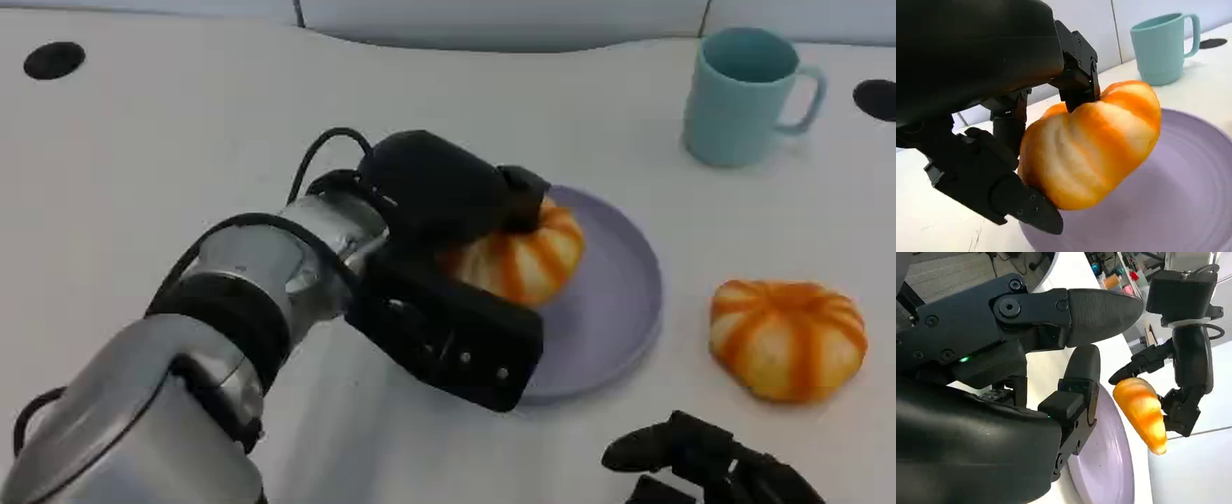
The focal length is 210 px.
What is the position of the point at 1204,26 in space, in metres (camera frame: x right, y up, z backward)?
(0.350, 0.257, -0.518)

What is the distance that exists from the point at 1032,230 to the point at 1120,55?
0.451 meters

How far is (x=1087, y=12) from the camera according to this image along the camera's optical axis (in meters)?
0.430

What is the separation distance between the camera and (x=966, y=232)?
0.224 metres

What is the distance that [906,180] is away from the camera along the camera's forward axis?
363mm

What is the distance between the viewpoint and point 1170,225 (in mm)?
158

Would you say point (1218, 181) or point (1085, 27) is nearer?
point (1218, 181)

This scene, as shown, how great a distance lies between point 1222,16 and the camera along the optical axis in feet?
1.684

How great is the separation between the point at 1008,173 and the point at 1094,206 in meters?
0.123

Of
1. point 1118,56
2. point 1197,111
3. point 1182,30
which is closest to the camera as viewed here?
point 1197,111

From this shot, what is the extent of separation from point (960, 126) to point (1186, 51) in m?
0.551

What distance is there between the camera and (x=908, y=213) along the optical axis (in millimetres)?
283

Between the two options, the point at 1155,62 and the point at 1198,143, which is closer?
the point at 1198,143

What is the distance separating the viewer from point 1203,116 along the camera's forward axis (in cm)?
26.0

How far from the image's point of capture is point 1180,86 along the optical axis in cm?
33.9

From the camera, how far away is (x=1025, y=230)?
171mm

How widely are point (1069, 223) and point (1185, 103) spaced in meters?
0.233

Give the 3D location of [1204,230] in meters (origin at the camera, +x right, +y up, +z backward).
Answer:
(0.097, -0.074, -0.144)

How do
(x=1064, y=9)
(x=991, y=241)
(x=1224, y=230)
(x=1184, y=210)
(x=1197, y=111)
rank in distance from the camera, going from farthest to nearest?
1. (x=1064, y=9)
2. (x=1197, y=111)
3. (x=991, y=241)
4. (x=1184, y=210)
5. (x=1224, y=230)

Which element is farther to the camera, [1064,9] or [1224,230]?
[1064,9]

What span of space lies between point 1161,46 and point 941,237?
1.283 ft

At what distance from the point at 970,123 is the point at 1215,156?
48.6 centimetres

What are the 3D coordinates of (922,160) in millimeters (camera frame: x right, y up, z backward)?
(-292, -68, -413)
